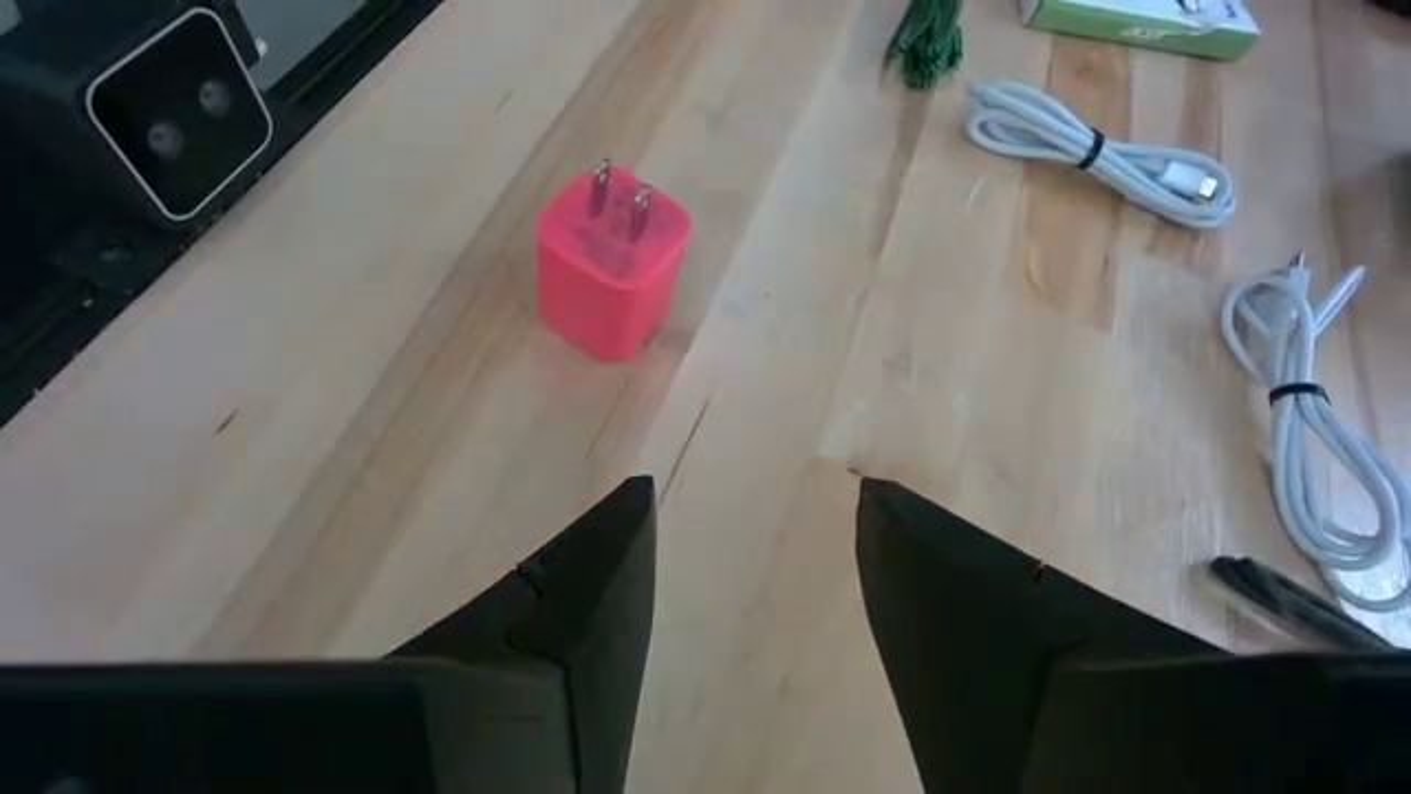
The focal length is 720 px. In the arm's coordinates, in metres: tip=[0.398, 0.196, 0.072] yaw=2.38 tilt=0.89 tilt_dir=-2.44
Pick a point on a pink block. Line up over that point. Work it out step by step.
Pink block: pixel (609, 274)
Spot straight below the gripper: (701, 630)
Offset right in the picture ≈ -0.029 m
Offset up in the picture ≈ 0.076 m
Picture right, in the arm's axes = (cos(yaw), sin(yaw)) = (cos(2.38), sin(2.38)) = (-0.724, 0.690)
Picture up, in the arm's axes = (-sin(yaw), cos(yaw)) = (-0.690, -0.724)
Move = offset right · picture right + offset up · picture up = -0.029 · (-0.724, 0.690) + 0.076 · (-0.690, -0.724) = (-0.031, -0.075) m
New position = tip + move = (0.398, 0.196) + (-0.031, -0.075) = (0.367, 0.121) m
Length of the move = √((-0.031)² + (-0.075)²) = 0.081 m
Lined up before the move (within 0.02 m)? 0.081 ≥ 0.02, so no
